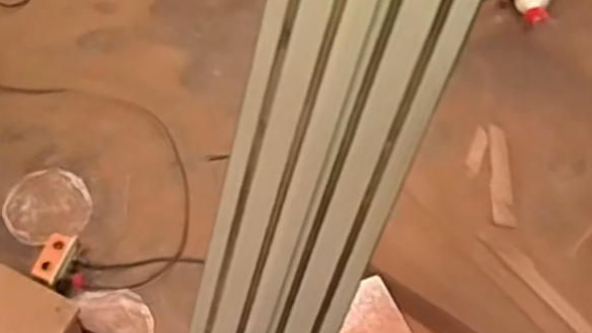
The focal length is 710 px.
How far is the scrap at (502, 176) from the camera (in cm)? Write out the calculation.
Endpoints: (494, 124), (504, 227)
True size ≈ 22.0 cm
Size in pixels = √((504 - 494)² + (227 - 124)²) = 103 px
Depth = focal length × true size / size in pixels = 710 × 22.0 / 103 = 151.7 cm
